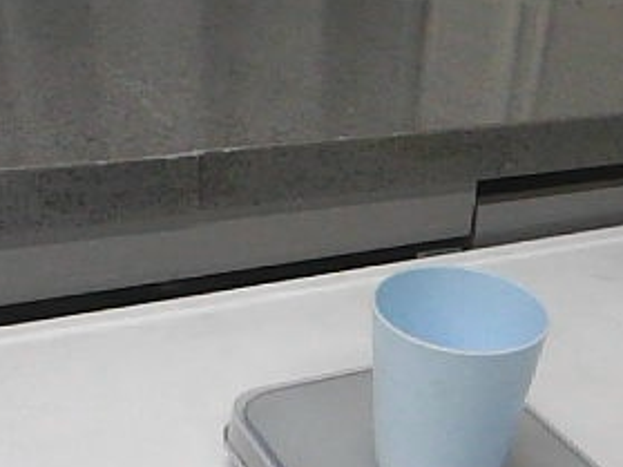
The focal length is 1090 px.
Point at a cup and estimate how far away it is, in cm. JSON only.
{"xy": [432, 439], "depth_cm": 45.0}
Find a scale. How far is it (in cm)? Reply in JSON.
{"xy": [298, 439], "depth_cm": 50.0}
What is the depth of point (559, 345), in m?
0.686
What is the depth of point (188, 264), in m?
0.676
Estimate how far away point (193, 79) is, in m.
0.754
